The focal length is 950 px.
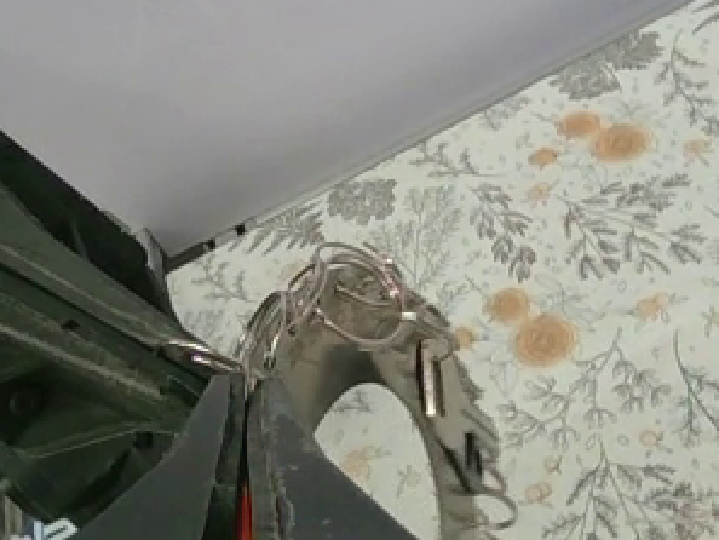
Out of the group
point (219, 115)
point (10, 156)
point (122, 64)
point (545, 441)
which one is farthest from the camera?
point (219, 115)

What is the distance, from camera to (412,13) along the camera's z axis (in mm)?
793

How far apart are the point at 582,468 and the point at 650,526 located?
0.05 m

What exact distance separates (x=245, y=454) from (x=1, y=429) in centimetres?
12.4

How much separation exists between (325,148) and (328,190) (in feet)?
0.23

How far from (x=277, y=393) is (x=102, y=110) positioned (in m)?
0.68

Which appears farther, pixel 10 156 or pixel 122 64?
pixel 122 64

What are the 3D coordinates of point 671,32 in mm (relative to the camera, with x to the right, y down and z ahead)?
(242, -185, 769)

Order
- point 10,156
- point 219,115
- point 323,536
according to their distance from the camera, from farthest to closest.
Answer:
point 219,115
point 10,156
point 323,536

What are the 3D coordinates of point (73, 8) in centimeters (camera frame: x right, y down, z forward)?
(-21.8, -20.0, 70.6)

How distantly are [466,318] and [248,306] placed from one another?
17.8cm

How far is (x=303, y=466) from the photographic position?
0.10m

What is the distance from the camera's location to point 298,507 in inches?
3.55

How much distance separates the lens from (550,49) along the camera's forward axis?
842 mm

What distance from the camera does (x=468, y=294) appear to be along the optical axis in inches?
25.92

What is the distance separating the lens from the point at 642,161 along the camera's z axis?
0.69m

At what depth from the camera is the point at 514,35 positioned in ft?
2.74

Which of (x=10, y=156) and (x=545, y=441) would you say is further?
(x=545, y=441)

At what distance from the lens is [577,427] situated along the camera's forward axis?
558 mm

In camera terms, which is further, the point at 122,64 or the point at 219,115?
the point at 219,115

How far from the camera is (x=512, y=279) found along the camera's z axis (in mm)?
654

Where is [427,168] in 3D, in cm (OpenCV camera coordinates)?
(5.2, -8.1, 76.5)

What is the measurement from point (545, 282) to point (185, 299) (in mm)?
291
